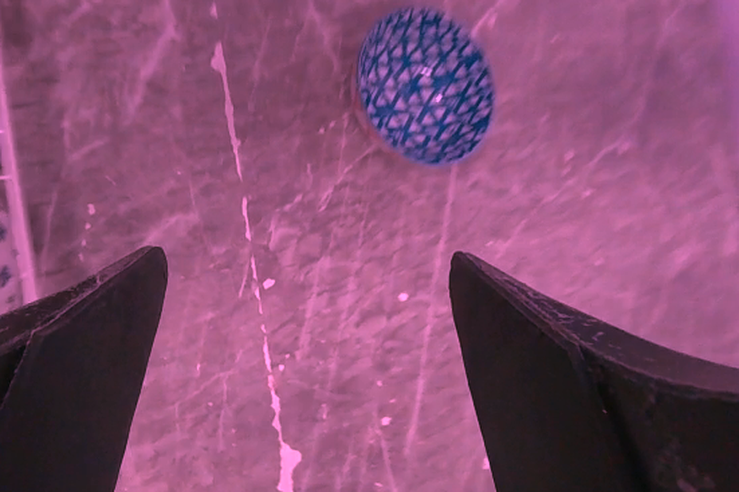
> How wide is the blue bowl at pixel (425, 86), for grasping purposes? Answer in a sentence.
The blue bowl at pixel (425, 86) has a width of 0.105 m.
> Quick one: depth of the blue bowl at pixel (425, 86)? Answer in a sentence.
From where the picture was taken, the blue bowl at pixel (425, 86) is about 0.405 m away.
